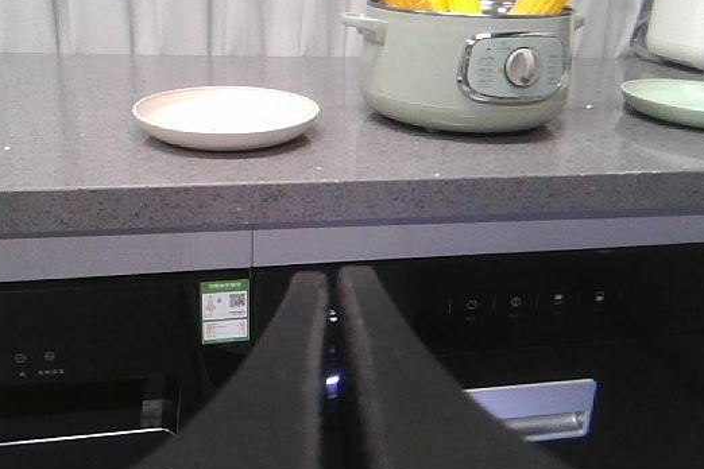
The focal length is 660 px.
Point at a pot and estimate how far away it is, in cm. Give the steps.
Pixel: (443, 70)
Edge pixels: (362, 64), (569, 66)
Span in pixels = √((569 − 362)² + (66 − 64)²) = 207 px
True span ≈ 22.4 cm
Depth = focal length × true span ÷ span in pixels = 660 × 22.4 ÷ 207 = 71.4 cm
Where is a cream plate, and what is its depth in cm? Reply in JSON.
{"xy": [217, 117], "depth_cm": 74.3}
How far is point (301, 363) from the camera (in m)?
0.085
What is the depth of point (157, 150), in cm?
64.9
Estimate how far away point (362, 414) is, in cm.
8.0
